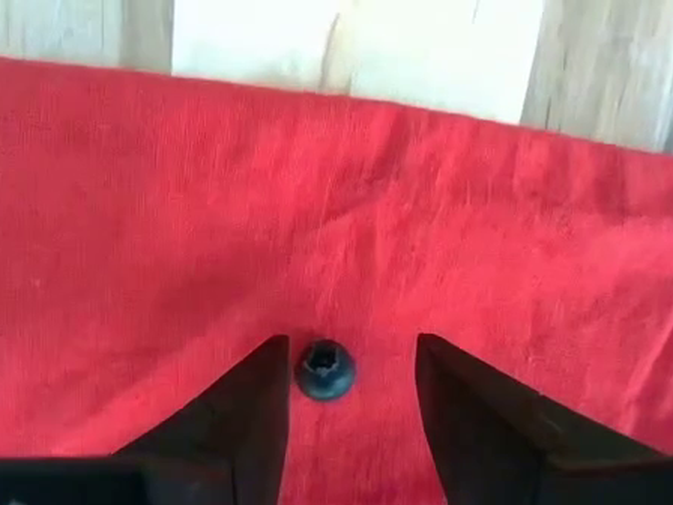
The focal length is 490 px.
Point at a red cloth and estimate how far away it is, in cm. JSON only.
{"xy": [98, 223], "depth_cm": 11.4}
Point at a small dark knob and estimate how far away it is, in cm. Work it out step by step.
Pixel: (325, 373)
Endpoints: (313, 399), (340, 345)
Size in the image = sqrt((340 - 313)**2 + (399 - 345)**2) = 60 px
Physical size ~ 1.4 cm
Depth = focal length * physical size / size in the image = 490 * 1.4 / 60 = 11.4 cm
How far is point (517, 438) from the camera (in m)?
0.063
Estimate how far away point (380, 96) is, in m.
0.119
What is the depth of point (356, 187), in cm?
11.3
